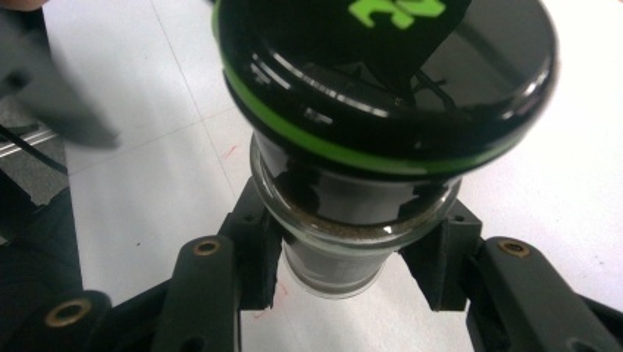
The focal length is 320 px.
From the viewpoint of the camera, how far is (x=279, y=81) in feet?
0.140

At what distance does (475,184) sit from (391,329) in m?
0.111

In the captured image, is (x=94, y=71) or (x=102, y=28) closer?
(x=94, y=71)

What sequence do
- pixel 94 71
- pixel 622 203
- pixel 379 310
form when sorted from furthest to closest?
1. pixel 94 71
2. pixel 622 203
3. pixel 379 310

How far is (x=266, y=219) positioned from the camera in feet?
0.259

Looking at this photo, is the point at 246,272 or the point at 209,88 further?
the point at 209,88

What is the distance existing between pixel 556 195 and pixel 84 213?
0.322m

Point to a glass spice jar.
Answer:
(346, 242)

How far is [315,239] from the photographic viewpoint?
0.069 meters

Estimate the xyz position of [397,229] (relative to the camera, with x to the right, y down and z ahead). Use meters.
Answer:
(0.018, 0.011, 0.067)

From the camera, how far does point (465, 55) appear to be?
0.044 m

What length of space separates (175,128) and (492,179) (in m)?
0.239

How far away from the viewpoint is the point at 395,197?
0.055 meters

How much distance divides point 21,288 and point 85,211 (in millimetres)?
82

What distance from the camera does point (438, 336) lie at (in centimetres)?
17.5

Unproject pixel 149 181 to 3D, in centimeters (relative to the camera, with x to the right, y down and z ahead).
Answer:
(-11.9, 0.4, 23.3)

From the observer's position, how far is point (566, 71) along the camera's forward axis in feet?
0.850

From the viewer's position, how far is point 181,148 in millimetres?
245
